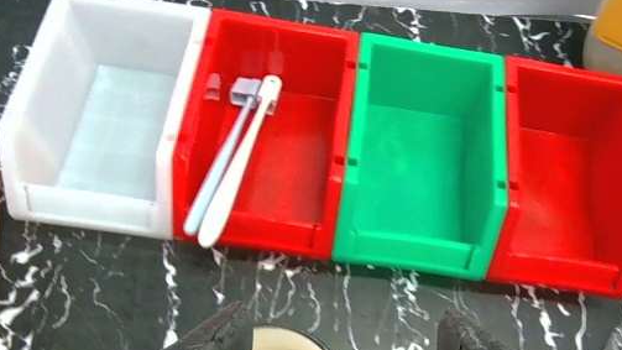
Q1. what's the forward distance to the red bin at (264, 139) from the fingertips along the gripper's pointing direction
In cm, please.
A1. About 29.9 centimeters along the axis.

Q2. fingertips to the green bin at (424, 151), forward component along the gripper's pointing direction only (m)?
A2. The green bin at (424, 151): 0.301 meters.

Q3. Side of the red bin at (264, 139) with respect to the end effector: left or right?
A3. Should be left.

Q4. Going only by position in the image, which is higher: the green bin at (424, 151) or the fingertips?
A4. In the image, the green bin at (424, 151) appears higher than the fingertips.

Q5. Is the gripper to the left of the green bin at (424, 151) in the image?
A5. Yes.

